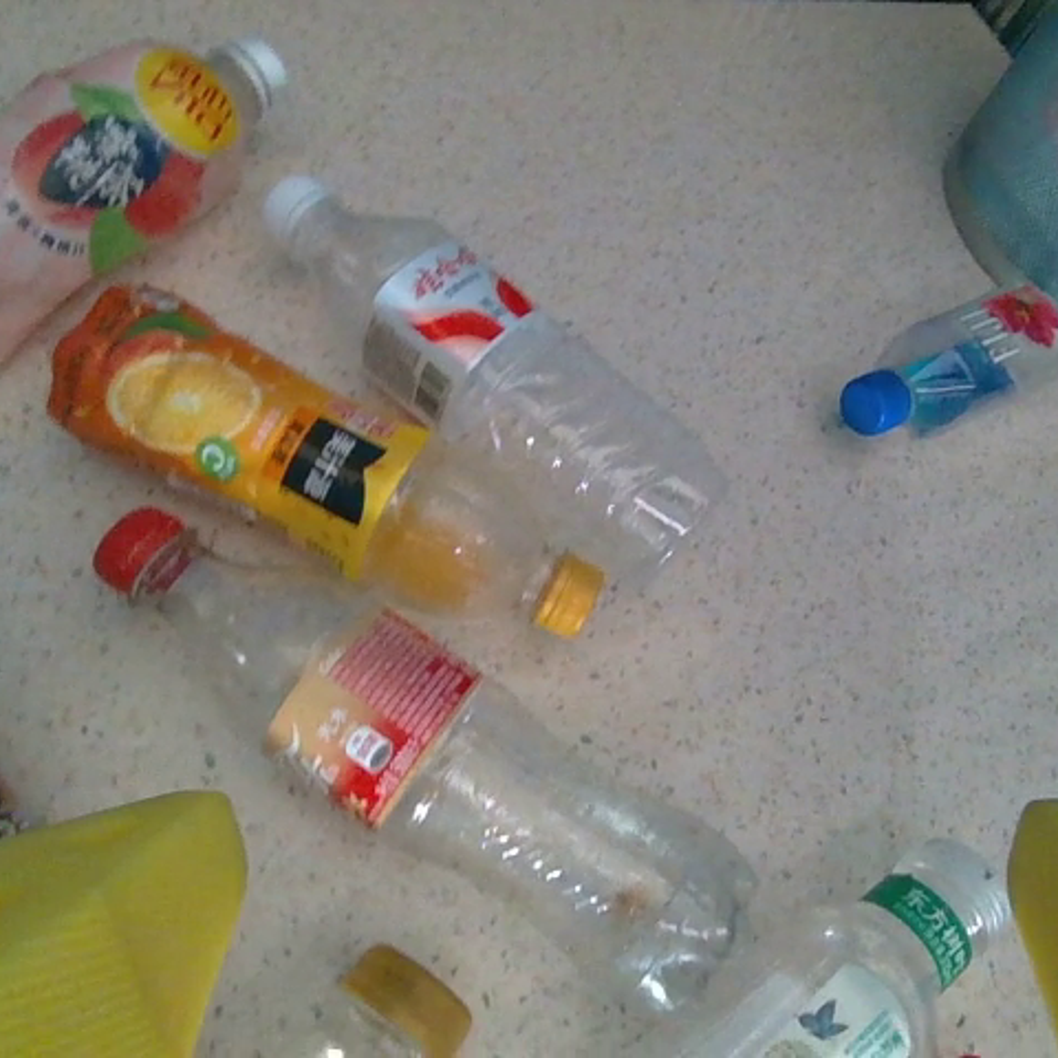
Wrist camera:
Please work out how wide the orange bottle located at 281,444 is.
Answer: roughly 5.2 cm
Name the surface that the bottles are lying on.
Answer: A pale speckled surface.
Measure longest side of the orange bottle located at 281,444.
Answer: roughly 20.2 cm
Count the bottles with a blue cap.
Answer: There is one bottle with a blue cap.
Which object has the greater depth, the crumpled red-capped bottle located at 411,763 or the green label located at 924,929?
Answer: the green label
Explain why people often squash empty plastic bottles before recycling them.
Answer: Squashed bottles take up less room in the recycling bin.
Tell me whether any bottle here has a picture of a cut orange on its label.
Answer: Yes, one does.
